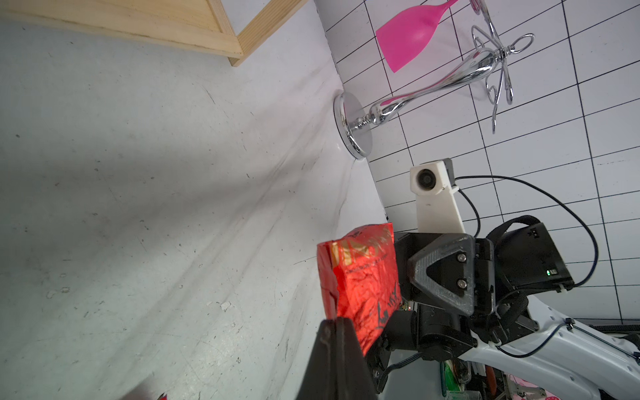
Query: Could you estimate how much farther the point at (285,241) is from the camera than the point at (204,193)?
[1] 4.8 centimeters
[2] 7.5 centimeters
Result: [2] 7.5 centimeters
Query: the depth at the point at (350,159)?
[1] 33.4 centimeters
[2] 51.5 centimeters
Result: [2] 51.5 centimeters
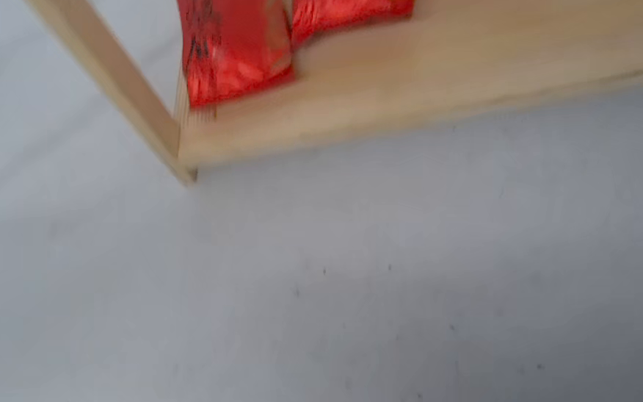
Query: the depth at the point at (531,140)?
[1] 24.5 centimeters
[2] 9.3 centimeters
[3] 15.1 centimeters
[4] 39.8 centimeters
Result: [1] 24.5 centimeters
